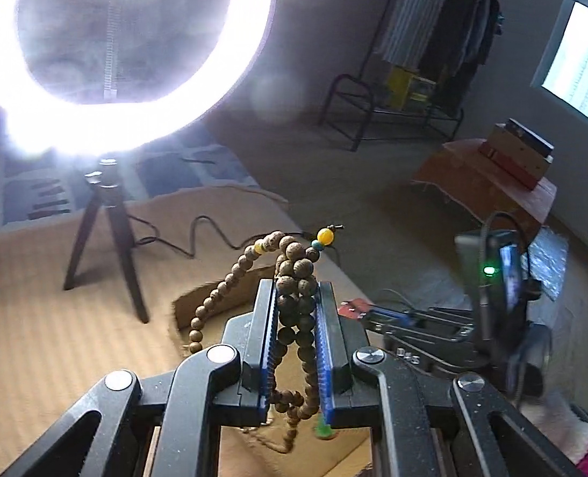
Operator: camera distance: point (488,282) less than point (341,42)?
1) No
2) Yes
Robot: 2
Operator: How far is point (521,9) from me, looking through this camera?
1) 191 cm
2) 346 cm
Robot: 1
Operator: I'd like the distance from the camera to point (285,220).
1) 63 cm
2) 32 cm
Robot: 1
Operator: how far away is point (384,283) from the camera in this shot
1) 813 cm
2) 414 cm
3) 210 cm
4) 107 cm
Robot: 4
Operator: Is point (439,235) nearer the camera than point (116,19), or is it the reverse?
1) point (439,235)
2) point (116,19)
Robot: 2
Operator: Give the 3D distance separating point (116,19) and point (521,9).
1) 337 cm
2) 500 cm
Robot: 1
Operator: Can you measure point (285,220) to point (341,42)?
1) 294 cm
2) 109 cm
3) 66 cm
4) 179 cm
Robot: 4
